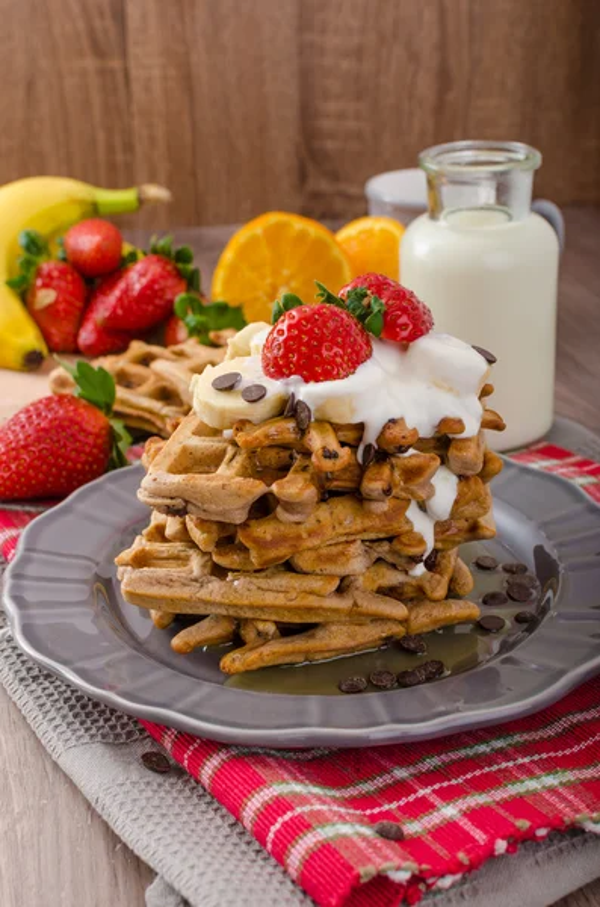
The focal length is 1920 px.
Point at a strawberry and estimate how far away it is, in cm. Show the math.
Location: (50, 292)
Endpoints: (24, 230), (73, 351)
Span in the image = √((73 − 24)² + (351 − 230)²) = 131 px
Real span ≈ 6.4 cm
Depth = focal length × real span ÷ span in the image = 1920 × 6.4 ÷ 131 = 93.8 cm
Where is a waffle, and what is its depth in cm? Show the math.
Location: (307, 535)
Endpoints: (117, 560), (491, 511)
Span in the image = √((491 − 117)² + (560 − 511)²) = 377 px
Real span ≈ 13.2 cm
Depth = focal length × real span ÷ span in the image = 1920 × 13.2 ÷ 377 = 67.2 cm
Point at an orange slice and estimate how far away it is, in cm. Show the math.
Location: (278, 263)
Endpoints: (213, 281), (339, 245)
Span in the image = √((339 − 213)² + (281 − 245)²) = 131 px
Real span ≈ 6.4 cm
Depth = focal length × real span ÷ span in the image = 1920 × 6.4 ÷ 131 = 93.8 cm
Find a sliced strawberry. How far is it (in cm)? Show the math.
Location: (315, 343)
Endpoints: (265, 343), (371, 343)
Span in the image = 371 − 265 = 106 px
Real span ≈ 3.6 cm
Depth = focal length × real span ÷ span in the image = 1920 × 3.6 ÷ 106 = 65.2 cm
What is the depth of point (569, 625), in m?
0.678
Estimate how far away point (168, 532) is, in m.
0.696
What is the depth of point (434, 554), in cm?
69.5
